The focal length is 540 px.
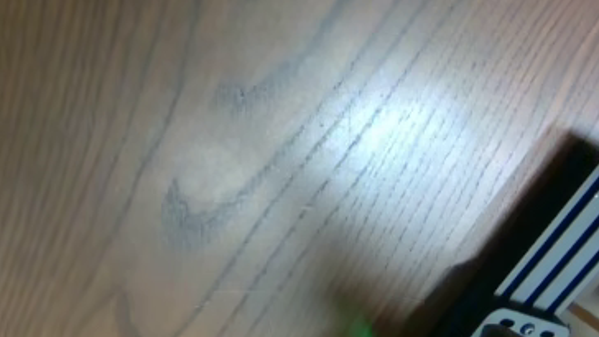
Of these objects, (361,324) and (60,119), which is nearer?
(60,119)

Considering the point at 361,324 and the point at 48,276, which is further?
the point at 361,324

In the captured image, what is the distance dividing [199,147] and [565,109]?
0.657ft

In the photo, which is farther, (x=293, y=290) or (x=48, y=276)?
(x=293, y=290)

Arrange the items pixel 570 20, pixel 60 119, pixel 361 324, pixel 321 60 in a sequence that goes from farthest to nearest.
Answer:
pixel 361 324 > pixel 570 20 > pixel 321 60 > pixel 60 119

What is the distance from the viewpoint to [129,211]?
0.27 m

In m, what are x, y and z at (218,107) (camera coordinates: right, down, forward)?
(-0.040, -0.030, 0.258)

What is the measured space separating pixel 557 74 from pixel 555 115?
25mm

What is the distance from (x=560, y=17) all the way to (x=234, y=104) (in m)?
0.17

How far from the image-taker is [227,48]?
0.806 ft

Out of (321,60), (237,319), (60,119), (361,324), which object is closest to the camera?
(60,119)

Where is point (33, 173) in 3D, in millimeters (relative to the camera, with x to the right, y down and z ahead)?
(-130, 2, 245)

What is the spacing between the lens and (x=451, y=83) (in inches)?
11.35

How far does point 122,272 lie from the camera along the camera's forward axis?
286mm

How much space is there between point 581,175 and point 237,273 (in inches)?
7.85

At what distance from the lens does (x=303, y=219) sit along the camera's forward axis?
11.92 inches

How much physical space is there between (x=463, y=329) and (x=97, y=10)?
0.941 feet

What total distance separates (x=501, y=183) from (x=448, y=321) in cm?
9.9

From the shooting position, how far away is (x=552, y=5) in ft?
0.93

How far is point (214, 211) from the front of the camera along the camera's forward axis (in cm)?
28.4

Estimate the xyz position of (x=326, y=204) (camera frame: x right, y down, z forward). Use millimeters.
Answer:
(14, 20, 302)

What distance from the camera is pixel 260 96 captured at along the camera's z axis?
26.1 cm

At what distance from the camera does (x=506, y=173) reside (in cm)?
32.7
